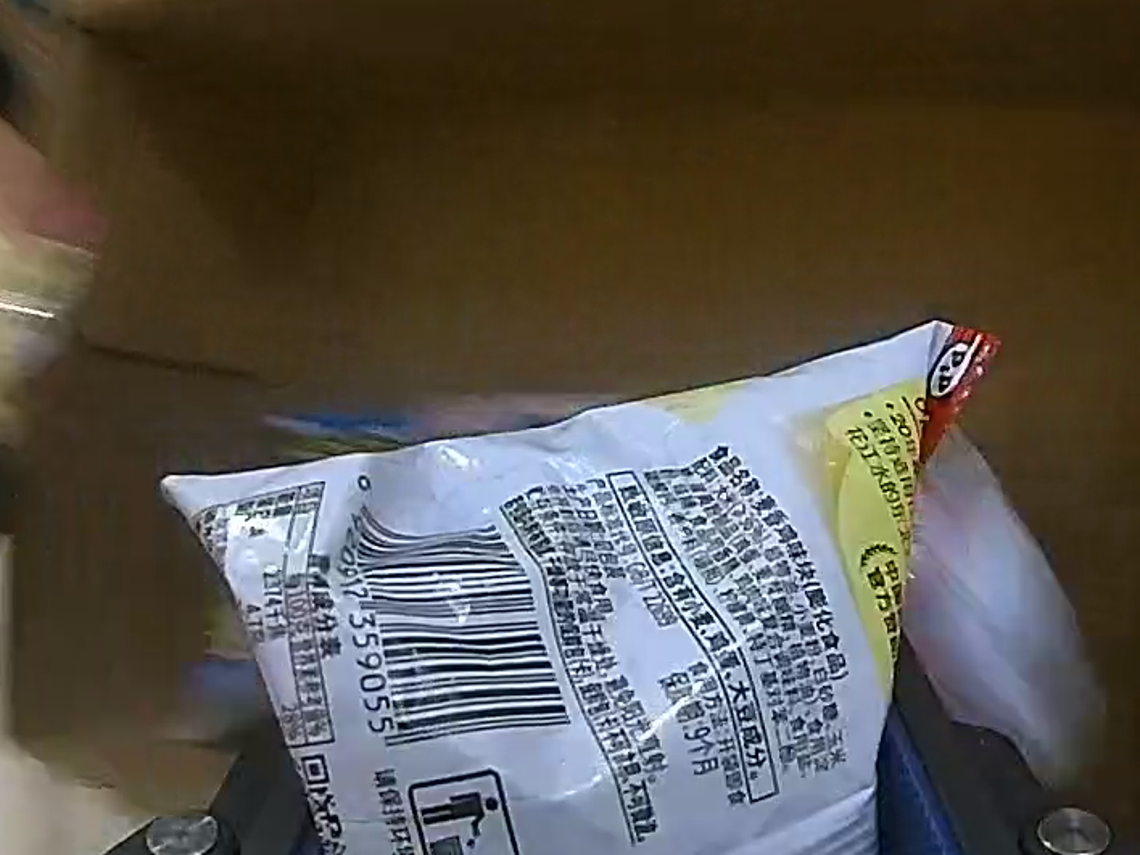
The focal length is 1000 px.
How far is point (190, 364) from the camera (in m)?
0.26
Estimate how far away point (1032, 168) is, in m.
0.23
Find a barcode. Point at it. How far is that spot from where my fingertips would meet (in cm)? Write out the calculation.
Where the fingertips would meet: at (636, 666), depth ≈ 12.9 cm
Barcode: at (467, 662), depth ≈ 8.5 cm
Ahead = object depth − fingertip depth = 8.5 − 12.9 = -4.4 cm
Right of the fingertips ≈ -1.5 cm
Down from the fingertips ≈ -1.3 cm
Total distance = √(ahead² + right² + down²) = √((-4.4)² + (-1.5)² + (-1.3)²) = 4.8 cm
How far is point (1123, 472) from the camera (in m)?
0.21
